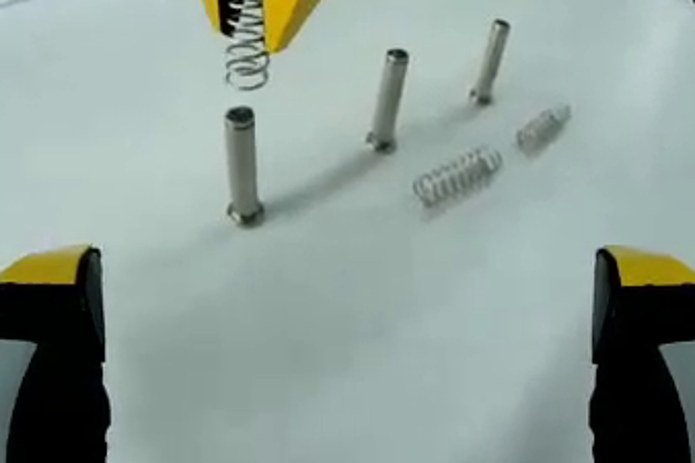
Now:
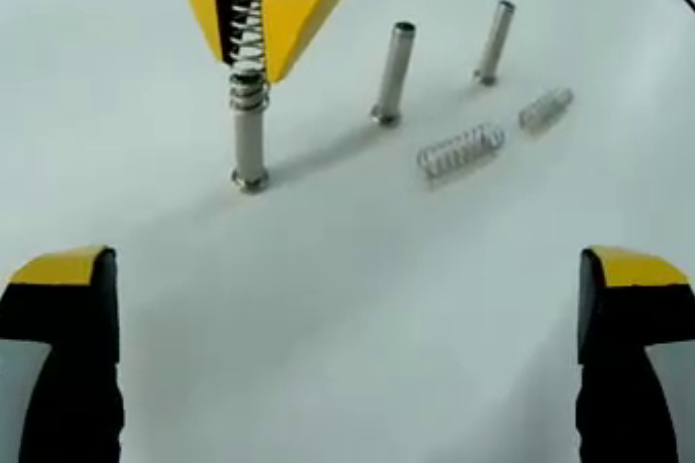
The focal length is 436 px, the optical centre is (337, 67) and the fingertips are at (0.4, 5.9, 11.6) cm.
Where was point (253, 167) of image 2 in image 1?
[248, 199]
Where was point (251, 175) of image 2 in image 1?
[246, 208]
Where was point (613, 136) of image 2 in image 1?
[612, 151]
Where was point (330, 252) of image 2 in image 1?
[326, 284]
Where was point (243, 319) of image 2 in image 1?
[240, 352]
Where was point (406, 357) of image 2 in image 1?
[403, 386]
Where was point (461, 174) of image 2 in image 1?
[458, 200]
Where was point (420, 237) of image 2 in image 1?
[418, 268]
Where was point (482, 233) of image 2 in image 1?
[480, 260]
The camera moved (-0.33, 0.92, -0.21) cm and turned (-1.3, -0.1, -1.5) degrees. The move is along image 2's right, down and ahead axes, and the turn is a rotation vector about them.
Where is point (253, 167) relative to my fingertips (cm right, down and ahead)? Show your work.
In image 1: (248, 199)
Lens distortion: too large to triangulate
Depth by eye ≈ 17.8 cm
Right of the camera = (x - centre x) * depth / focal length = (253 - 337) * 17.8 / 436 = -3.4 cm
Down from the camera = (y - centre y) * depth / focal length = (167 - 67) * 17.8 / 436 = 4.1 cm
From the fingertips = (right, down, depth) - fingertips = (-3.4, 4.1, 17.8) - (0.4, 5.9, 11.6) = (-3.8, -1.8, 6.2) cm
Between the fingers? no
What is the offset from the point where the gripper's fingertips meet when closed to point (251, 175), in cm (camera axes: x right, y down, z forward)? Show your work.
In image 1: (246, 208)
Lens distortion: too large to triangulate
Depth by eye ≈ 18.1 cm
Right of the camera ≈ -3.7 cm
Down from the camera ≈ 4.7 cm
From the fingertips = (right, down, depth) - fingertips = (-3.7, 4.7, 18.1) - (0.4, 5.9, 11.6) = (-4.1, -1.2, 6.5) cm
Between the fingers? no
